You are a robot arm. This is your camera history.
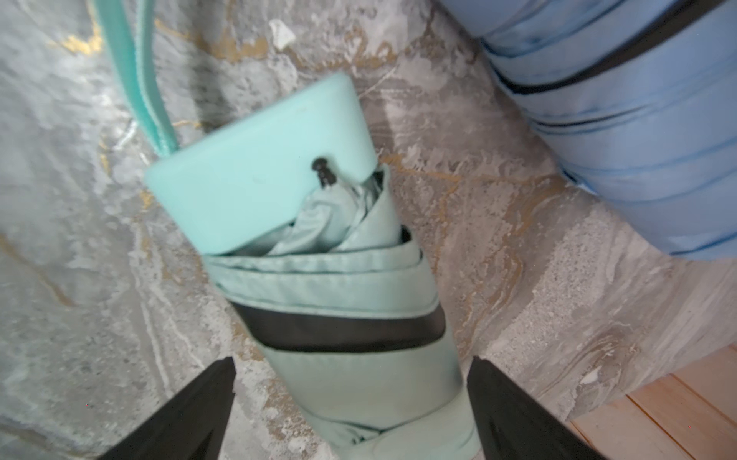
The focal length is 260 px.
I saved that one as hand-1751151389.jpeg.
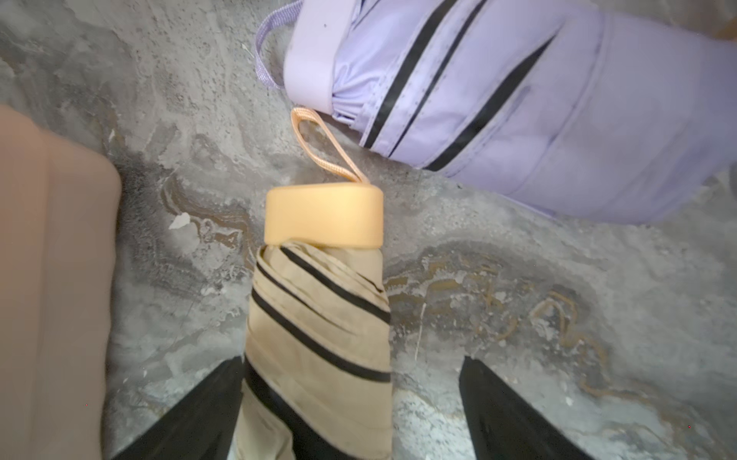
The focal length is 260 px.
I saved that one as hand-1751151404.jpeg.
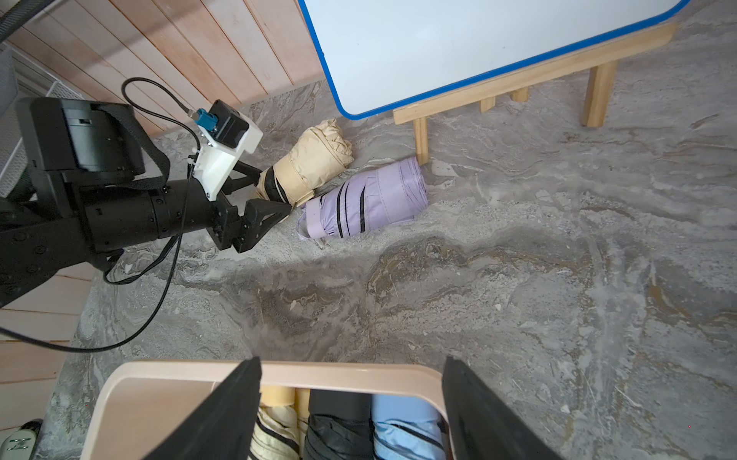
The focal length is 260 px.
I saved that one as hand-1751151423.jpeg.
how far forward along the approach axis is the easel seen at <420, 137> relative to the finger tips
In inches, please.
10.3 inches

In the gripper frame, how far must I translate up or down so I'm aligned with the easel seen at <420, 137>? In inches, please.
up: 1.6 inches

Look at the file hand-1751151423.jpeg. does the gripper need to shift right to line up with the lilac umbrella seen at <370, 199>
yes

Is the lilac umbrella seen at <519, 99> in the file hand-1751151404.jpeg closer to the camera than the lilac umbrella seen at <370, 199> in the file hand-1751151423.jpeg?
yes

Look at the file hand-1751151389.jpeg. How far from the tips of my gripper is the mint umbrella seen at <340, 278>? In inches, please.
2.0 inches

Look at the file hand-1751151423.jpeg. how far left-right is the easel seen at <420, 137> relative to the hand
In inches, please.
right: 3.1 inches

